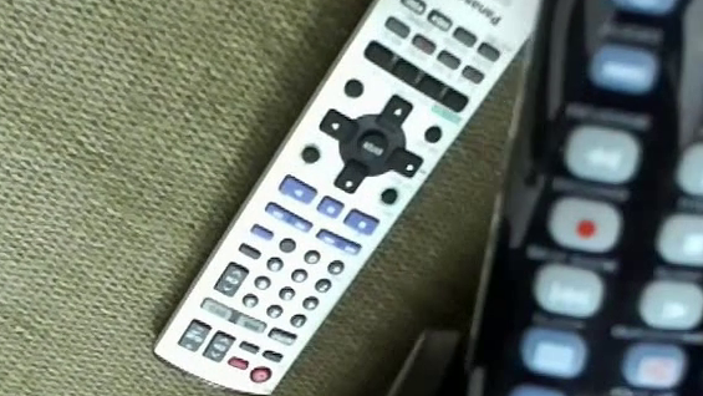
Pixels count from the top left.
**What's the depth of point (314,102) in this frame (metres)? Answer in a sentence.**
I'd say 0.310 m.

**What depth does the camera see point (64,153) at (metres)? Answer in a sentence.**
It's 0.318 m away.

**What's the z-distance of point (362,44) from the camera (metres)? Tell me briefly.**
Depth: 0.300 m.

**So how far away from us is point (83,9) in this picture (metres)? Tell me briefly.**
Close to 0.299 m.

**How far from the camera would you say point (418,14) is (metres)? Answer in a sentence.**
I'd say 0.297 m.

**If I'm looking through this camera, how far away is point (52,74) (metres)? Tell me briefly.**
Approximately 0.306 m.

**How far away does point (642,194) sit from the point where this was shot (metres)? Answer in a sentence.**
I'd say 0.123 m.

